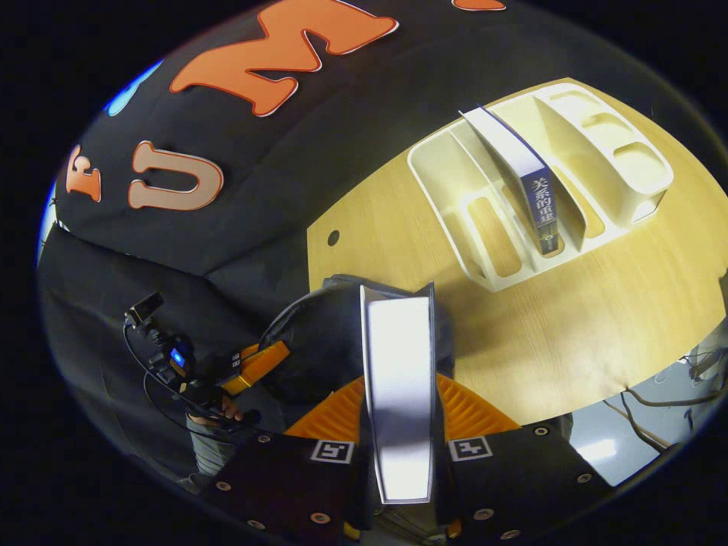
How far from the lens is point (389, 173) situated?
2.072 ft

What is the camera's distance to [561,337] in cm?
26.5

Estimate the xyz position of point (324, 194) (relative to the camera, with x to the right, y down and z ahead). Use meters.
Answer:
(-0.129, -0.278, 0.724)

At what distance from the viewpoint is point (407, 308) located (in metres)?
0.125

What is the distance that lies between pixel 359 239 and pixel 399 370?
0.564m

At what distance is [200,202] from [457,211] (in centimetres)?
69.5

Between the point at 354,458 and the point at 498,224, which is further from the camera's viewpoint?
the point at 498,224

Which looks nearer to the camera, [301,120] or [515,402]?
[515,402]

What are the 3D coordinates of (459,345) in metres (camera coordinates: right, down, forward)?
(0.168, 0.147, 0.392)

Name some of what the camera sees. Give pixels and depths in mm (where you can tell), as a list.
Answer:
- dark schoolbag [315, 341]
- cream bookshelf [481, 258]: 393 mm
- floor [665, 425]
- book [399, 356]: 119 mm

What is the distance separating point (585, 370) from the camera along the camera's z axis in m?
0.219

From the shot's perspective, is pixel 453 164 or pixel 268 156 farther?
pixel 268 156

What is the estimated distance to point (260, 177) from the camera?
0.574 m

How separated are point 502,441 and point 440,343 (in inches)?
14.54

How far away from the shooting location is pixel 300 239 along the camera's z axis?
36.59 inches

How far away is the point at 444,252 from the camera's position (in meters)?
0.457

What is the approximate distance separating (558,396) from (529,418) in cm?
6.5

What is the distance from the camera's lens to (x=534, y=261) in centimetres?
32.4
